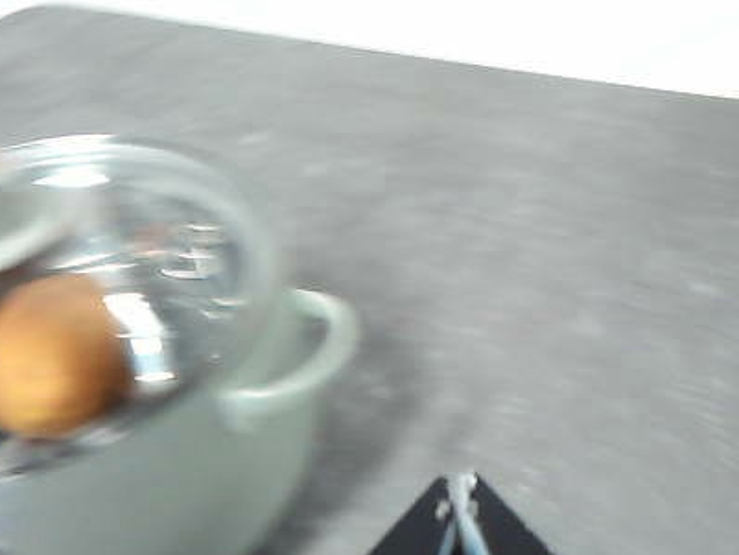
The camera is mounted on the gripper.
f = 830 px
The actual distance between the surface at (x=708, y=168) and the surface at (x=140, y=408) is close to 50.1 centimetres.
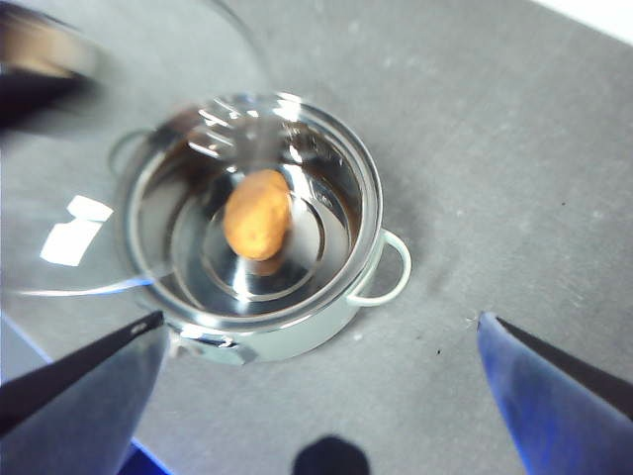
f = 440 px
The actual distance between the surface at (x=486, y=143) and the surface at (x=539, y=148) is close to 6.6 centimetres.
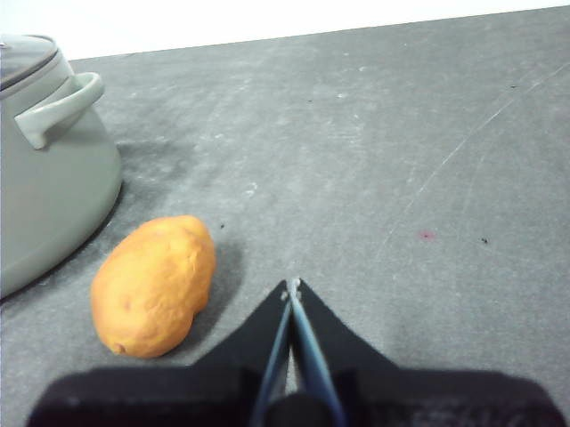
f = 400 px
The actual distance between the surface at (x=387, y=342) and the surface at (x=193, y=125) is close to 36.7 centimetres.
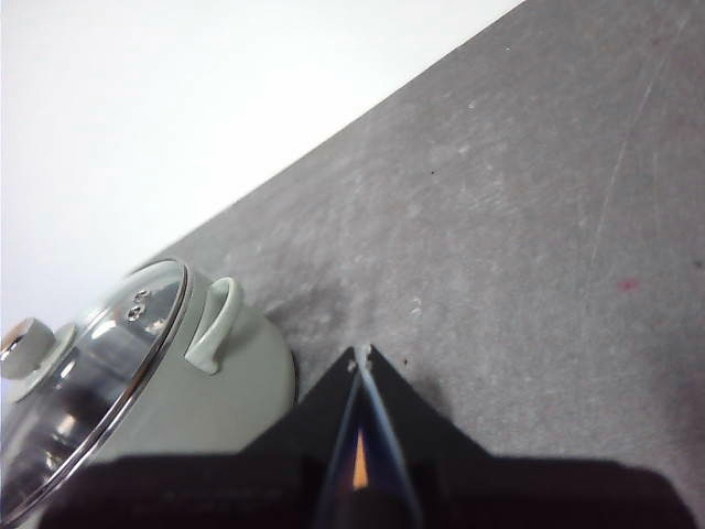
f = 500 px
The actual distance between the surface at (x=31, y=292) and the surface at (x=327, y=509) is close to 129.8 centimetres.
